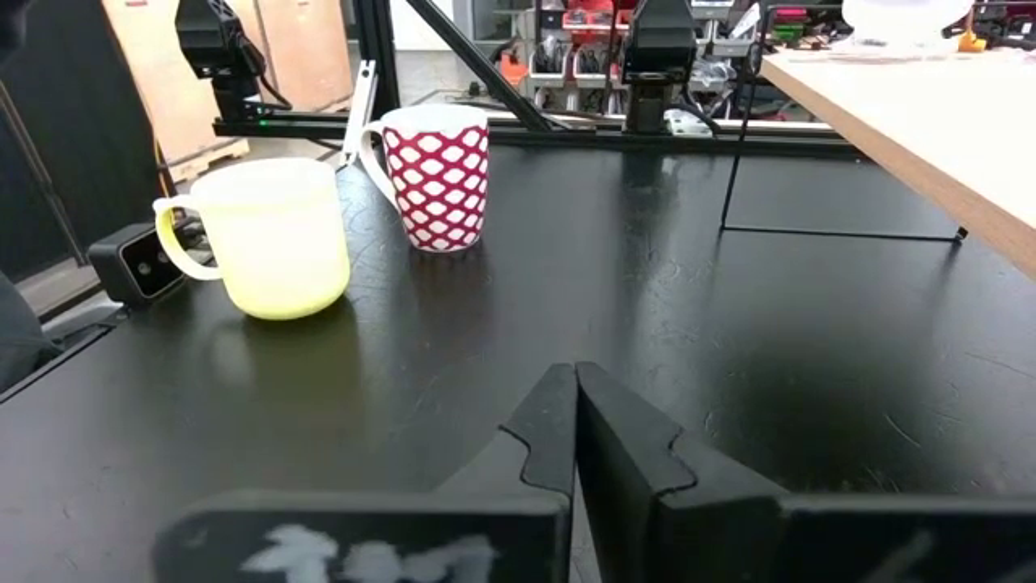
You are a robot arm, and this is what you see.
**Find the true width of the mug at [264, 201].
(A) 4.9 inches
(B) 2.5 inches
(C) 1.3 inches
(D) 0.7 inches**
A

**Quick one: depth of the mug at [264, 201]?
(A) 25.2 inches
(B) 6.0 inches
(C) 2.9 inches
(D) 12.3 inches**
D

